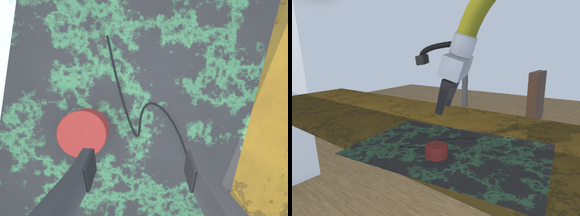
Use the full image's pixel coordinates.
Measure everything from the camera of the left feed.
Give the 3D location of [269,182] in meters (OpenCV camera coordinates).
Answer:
(0.193, 0.113, 0.256)

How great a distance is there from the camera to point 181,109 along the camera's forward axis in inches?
9.18

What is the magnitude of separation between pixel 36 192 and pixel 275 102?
36.0 cm

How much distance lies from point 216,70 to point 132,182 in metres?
0.197

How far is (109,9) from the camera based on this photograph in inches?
8.38

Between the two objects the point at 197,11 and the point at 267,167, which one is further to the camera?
the point at 267,167

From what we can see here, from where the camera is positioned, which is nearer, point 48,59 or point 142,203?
point 48,59

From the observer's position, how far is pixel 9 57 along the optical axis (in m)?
0.209

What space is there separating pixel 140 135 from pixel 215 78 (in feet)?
0.432

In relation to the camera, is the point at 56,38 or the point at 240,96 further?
the point at 240,96

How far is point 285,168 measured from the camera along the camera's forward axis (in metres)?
0.256

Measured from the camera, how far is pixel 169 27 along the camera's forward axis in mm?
221

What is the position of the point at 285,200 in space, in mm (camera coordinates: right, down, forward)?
(222, 146, 262)

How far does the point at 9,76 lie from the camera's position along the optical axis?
0.211 m

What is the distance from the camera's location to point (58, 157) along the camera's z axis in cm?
22.6

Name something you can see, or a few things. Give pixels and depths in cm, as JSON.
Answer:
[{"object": "cylinder", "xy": [82, 131], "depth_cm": 19.4}]

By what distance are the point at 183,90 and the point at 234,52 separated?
0.291 ft

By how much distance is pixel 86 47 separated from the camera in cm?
21.5
